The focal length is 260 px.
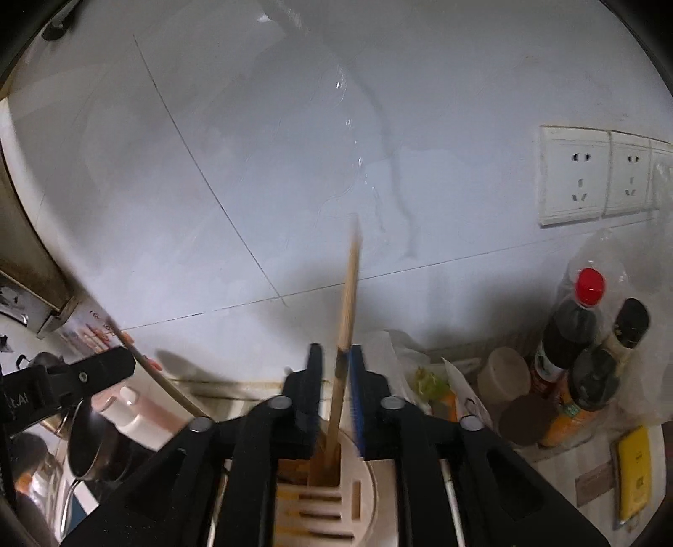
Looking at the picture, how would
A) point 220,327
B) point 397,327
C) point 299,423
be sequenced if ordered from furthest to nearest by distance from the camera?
point 220,327
point 397,327
point 299,423

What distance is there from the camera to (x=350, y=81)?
12.3 centimetres

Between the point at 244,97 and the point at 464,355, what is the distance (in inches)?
13.99

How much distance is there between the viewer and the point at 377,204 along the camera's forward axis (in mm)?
181

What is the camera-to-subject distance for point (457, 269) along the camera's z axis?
0.211 meters

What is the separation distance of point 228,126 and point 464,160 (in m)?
0.167

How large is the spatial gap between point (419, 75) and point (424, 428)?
0.591ft

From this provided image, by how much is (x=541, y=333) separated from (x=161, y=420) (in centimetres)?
53.2

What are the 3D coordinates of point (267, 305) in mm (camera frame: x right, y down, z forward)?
(-74, 18, 267)

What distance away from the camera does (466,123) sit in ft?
0.426

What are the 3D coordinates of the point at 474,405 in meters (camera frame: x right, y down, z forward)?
(0.104, 0.089, 0.164)

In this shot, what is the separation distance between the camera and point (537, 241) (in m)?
0.178

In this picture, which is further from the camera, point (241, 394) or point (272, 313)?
point (241, 394)

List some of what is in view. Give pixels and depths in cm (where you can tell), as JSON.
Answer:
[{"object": "yellow packet", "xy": [635, 466]}, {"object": "holder", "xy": [336, 496], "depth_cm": 13.1}]

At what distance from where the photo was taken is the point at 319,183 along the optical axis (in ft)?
0.570

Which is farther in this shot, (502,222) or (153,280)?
(153,280)

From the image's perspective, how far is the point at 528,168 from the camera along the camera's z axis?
139 millimetres

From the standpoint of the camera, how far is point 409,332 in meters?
0.273
